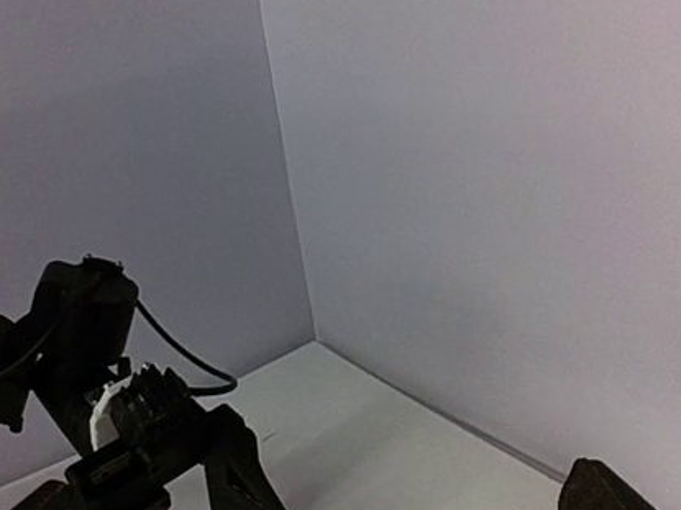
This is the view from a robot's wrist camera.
### What is the depth value of the surface at (197, 295)? Measure in mm.
approx. 824 mm

### What is the depth value of the surface at (86, 400)? Measure in mm.
approx. 346 mm

### What is the depth value of the surface at (345, 255)? Measure in mm.
approx. 828 mm

### What is the depth value of the surface at (233, 228)? Measure in mm.
approx. 839 mm

### What is the depth value of the surface at (607, 489)? Measure in mm.
approx. 82 mm

### What is the depth value of the surface at (479, 192)? Measure in mm.
approx. 587 mm

### What's the range from the camera to the surface at (307, 489)? Measure in mm.
approx. 645 mm

